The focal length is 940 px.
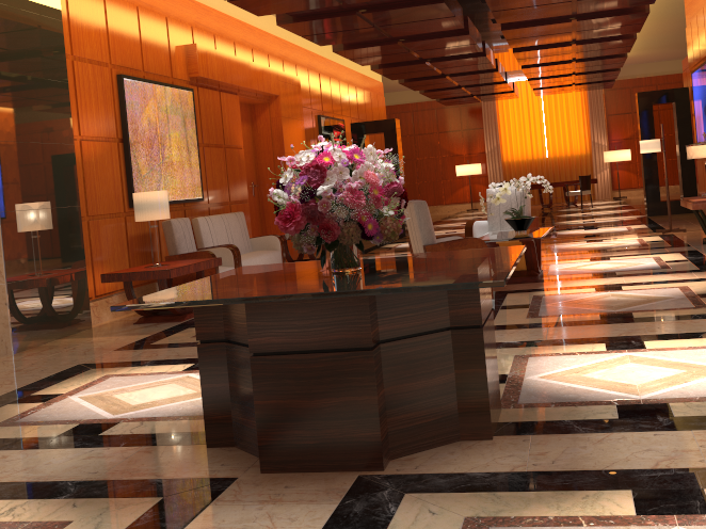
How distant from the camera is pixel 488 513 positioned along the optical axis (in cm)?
325

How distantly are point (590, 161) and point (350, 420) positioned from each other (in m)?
27.7

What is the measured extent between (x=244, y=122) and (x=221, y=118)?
207cm

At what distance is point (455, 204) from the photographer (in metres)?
31.4

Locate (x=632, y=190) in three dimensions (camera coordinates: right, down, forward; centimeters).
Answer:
(893, -237, 3003)

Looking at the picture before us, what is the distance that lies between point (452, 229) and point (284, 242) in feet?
24.6

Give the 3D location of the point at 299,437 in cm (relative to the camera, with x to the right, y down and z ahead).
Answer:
(-22, 70, 389)

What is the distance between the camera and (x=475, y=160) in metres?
31.0

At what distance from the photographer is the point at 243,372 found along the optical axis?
422 cm

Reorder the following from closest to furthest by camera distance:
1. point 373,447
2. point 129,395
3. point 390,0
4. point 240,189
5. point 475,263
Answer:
point 373,447
point 475,263
point 129,395
point 390,0
point 240,189

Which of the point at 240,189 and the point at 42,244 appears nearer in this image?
the point at 42,244

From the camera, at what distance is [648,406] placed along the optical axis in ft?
14.5

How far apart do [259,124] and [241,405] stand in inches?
457

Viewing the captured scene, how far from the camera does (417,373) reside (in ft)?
13.2

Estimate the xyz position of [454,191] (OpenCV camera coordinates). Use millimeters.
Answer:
(3381, -2429, 31271)

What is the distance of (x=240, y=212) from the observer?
12.8 metres

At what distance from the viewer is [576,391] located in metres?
4.84

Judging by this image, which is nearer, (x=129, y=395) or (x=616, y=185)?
(x=129, y=395)

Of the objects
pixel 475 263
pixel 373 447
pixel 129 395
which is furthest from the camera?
pixel 129 395

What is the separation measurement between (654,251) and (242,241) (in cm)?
528

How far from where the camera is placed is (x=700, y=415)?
4.20 meters

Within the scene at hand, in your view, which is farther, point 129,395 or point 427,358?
point 129,395

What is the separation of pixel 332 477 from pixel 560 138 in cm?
2771
